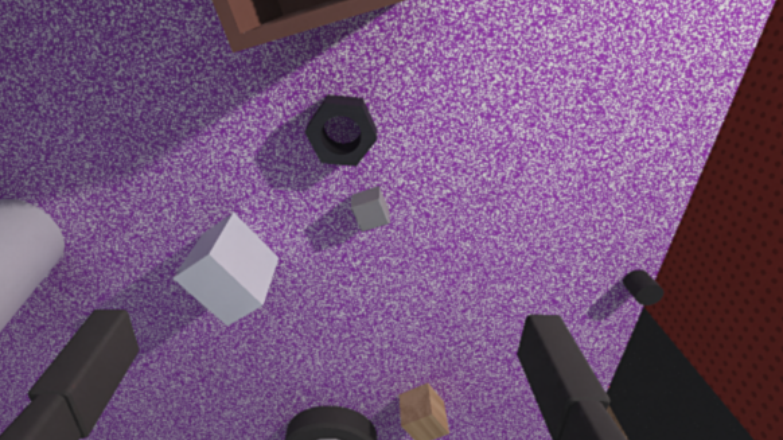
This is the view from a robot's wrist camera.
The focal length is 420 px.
For a straight-on approach to the block at (423, 413), shift the end effector 2.4 inches right and 9.8 inches down.
The separation between the fingertips and the block at (229, 269) measures 6.9 inches.
Counting only the direction the gripper points, the cap at (642, 287) is ahead of the jaw tips by 6.2 inches.
To line up with the cap at (642, 287), the gripper must shift right.
With respect to the gripper tips, the lateral displacement of pixel (59, 240) is 8.5 inches left.
From the end effector fingertips to pixel (569, 16) it is 8.9 inches.
